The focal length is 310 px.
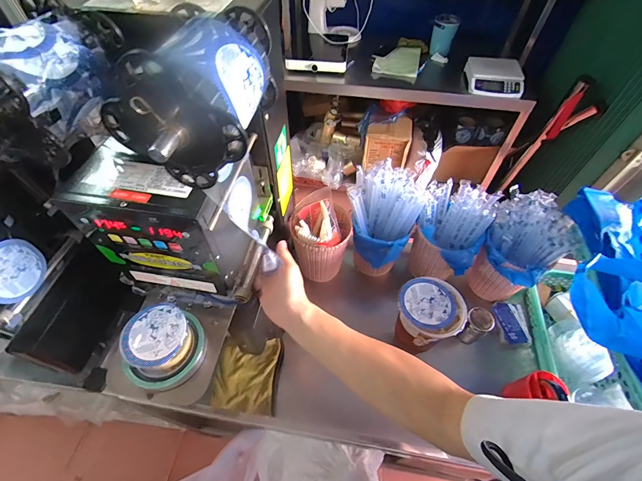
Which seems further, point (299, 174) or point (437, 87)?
point (299, 174)

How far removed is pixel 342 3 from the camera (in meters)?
1.618

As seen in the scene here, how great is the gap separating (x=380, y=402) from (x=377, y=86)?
5.026ft

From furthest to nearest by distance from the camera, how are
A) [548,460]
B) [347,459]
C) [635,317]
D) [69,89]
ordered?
[347,459], [635,317], [69,89], [548,460]

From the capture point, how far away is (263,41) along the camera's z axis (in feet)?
1.110

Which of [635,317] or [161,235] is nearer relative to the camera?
[161,235]

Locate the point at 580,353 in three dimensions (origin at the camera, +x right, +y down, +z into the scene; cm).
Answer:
(52.3, 22.8, 63.4)

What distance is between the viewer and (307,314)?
18.20 inches

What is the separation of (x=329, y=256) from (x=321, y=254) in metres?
0.023

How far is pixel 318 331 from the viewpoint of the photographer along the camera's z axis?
0.450 meters

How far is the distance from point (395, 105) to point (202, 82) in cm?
155.8

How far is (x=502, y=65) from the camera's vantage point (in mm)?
1405

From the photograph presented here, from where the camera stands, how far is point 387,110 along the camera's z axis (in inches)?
66.89

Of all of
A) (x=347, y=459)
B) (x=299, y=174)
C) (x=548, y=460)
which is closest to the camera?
(x=548, y=460)

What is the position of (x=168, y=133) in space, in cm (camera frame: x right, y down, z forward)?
(-13.4, -9.4, 27.5)

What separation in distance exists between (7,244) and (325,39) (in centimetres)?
160.9

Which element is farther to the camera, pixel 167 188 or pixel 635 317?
pixel 635 317

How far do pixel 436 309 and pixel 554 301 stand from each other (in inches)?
15.21

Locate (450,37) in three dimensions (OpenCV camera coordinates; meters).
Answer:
(0.619, -0.971, 1.505)

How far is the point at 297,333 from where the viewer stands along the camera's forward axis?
46.3cm

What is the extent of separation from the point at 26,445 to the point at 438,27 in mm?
2554

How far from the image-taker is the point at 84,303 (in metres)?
0.668

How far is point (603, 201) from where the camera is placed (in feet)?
1.935
